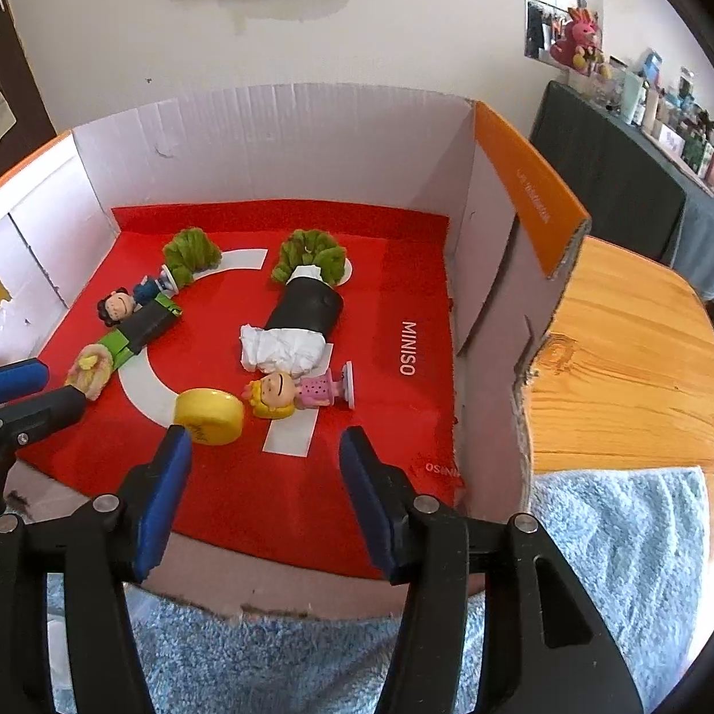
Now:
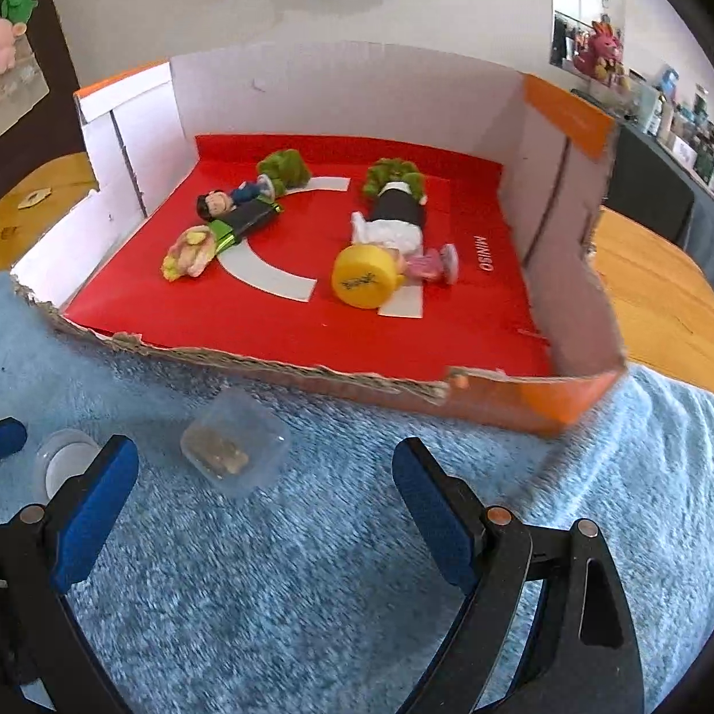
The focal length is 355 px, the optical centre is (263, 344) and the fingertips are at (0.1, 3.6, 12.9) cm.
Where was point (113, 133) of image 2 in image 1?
[15, 235]
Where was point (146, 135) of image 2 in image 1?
[52, 226]
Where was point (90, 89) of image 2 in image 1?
out of view
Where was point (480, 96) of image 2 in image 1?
[421, 136]
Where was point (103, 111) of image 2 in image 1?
[0, 216]
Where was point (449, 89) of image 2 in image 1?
[385, 132]
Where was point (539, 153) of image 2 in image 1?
[487, 214]
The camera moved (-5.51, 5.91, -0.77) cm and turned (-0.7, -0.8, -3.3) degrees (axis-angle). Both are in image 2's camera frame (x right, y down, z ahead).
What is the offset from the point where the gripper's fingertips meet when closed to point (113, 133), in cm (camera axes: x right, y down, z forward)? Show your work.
Same point in image 1: (15, 235)
Lens distortion: too large to triangulate
Depth by eye ≈ 19.2 cm
Right of the camera ≈ -10.1 cm
Down from the camera ≈ -14.1 cm
From the fingertips = (right, down, depth) - fingertips = (-10.1, -14.1, 19.2) - (0.1, 3.6, 12.9) = (-10.2, -17.7, 6.3) cm
If I closed now, would that point be between the fingertips? no
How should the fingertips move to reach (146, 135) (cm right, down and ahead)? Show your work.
Same point in image 1: (52, 226)
Lens distortion: too large to triangulate
Depth by eye ≈ 22.2 cm
Right of the camera ≈ -8.8 cm
Down from the camera ≈ -15.7 cm
From the fingertips = (right, down, depth) - fingertips = (-8.8, -15.7, 22.2) - (0.1, 3.6, 12.9) = (-8.9, -19.3, 9.3) cm
If I closed now, would that point be between the fingertips? no
